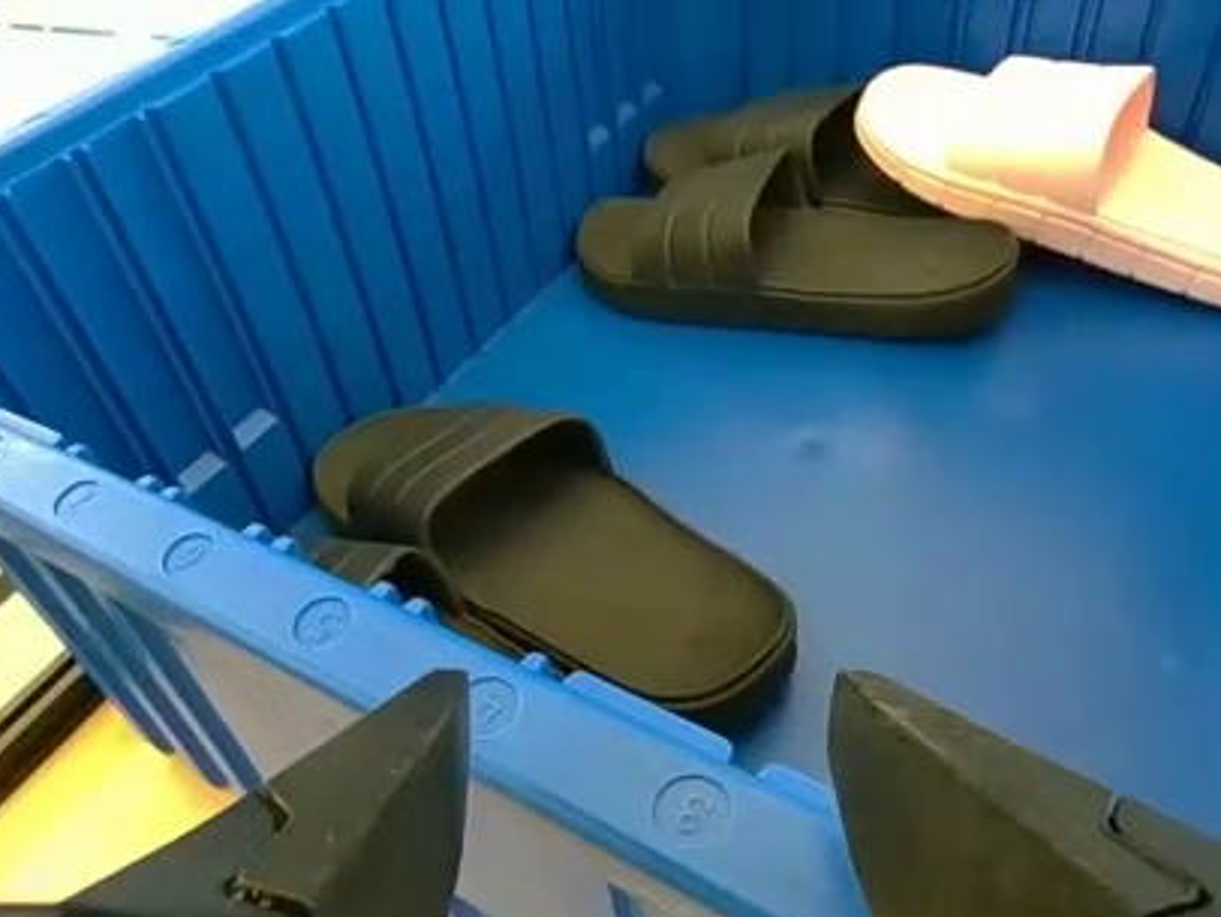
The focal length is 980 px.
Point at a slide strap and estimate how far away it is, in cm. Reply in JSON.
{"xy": [1054, 133], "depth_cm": 44.6}
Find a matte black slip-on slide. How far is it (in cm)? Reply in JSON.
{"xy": [485, 485], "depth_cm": 39.2}
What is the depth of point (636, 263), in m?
0.507
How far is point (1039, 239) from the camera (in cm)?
48.4
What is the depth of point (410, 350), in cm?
49.1
